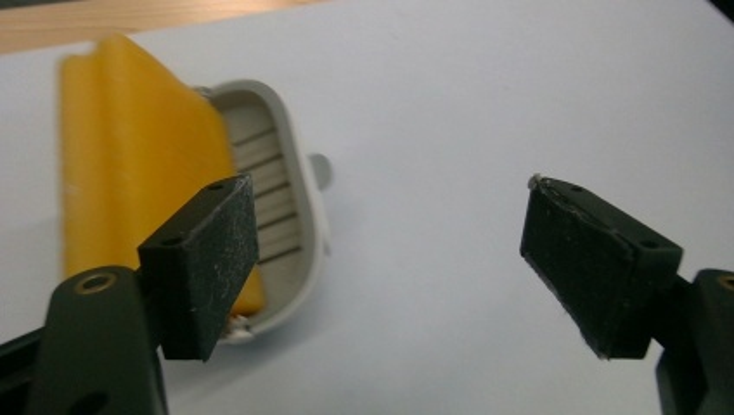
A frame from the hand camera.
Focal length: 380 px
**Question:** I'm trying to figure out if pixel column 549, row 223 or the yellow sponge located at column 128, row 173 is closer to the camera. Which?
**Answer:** pixel column 549, row 223

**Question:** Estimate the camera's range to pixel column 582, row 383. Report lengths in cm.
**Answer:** 21.9 cm

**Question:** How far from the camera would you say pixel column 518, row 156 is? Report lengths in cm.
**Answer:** 28.0 cm

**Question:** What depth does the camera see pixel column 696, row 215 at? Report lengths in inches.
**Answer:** 11.5 in

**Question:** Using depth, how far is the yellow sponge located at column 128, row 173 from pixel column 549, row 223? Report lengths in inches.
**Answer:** 5.3 in

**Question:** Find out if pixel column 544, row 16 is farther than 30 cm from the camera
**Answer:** yes

